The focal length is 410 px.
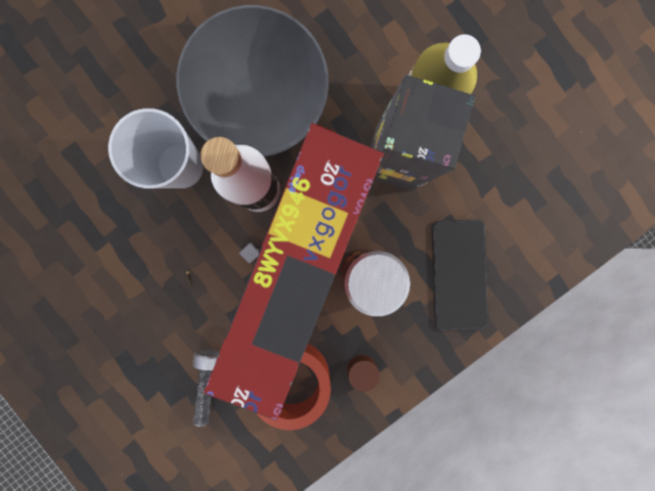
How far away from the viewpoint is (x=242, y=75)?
0.555 meters

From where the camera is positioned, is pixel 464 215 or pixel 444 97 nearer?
pixel 444 97

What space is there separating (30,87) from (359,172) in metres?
0.531

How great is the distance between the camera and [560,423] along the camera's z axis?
768mm

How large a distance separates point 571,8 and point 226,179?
0.552m

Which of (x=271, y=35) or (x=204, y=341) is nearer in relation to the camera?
(x=271, y=35)

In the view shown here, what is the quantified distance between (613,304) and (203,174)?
3.227ft

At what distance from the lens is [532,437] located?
0.783 m

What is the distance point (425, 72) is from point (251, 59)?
249mm

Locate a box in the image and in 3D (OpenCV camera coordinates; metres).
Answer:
[421, 133], at (0.089, -0.106, 0.388)

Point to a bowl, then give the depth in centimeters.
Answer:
[253, 79], 55.6 centimeters

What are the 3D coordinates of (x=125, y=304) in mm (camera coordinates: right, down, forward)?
(-276, 80, 559)

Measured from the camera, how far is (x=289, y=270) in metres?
0.271

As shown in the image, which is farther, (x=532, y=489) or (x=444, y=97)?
(x=532, y=489)

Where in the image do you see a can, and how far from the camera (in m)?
(375, 281), 0.459 m

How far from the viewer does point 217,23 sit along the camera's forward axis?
500 mm

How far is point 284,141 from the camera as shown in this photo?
0.535m

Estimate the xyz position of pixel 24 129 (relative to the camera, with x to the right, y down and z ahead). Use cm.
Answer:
(-40.8, -15.6, 55.1)

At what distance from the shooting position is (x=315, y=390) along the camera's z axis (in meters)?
0.569

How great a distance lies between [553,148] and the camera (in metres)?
0.576
